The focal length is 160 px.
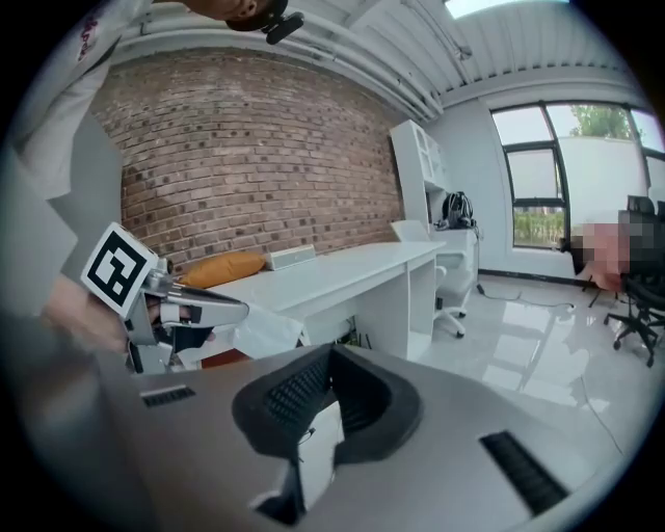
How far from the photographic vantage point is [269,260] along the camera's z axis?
71.0 centimetres

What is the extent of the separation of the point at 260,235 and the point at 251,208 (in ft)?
0.52

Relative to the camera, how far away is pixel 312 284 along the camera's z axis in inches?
17.48

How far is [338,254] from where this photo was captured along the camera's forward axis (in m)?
0.95

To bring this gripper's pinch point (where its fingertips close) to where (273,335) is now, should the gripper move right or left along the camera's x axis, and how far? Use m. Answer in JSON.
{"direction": "left", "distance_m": 0.079}

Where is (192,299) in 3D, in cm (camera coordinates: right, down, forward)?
(-15.7, 3.6, 13.7)

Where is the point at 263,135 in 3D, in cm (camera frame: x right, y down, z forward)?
(-43.0, -80.3, 73.6)

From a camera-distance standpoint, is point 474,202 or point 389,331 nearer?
point 389,331

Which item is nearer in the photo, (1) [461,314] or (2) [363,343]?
(2) [363,343]

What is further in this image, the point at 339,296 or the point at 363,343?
the point at 363,343

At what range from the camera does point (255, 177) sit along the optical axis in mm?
759

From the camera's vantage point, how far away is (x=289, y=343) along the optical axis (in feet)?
0.68

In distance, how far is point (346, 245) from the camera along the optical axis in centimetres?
118.0

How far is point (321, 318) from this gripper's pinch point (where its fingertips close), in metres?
0.90

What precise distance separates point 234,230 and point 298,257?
1.250 feet

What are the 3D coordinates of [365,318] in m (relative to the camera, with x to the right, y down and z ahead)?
(0.207, 0.340, 1.006)

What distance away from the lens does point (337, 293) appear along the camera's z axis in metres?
0.47

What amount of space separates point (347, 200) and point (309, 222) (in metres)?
0.39

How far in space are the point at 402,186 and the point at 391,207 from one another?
0.855ft

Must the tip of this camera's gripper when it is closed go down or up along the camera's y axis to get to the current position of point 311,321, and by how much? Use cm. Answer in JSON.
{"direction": "down", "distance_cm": 28.0}

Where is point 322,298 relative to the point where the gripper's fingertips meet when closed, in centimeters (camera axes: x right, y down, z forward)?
(-2.6, 3.6, 33.5)

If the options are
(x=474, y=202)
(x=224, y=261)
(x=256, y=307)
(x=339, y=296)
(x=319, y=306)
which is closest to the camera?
(x=256, y=307)

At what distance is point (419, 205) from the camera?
53.20 inches

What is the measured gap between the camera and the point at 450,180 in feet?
6.05

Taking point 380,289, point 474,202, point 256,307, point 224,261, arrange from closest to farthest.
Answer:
point 256,307 → point 224,261 → point 380,289 → point 474,202

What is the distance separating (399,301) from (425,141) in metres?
1.73

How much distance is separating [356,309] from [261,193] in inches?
37.29
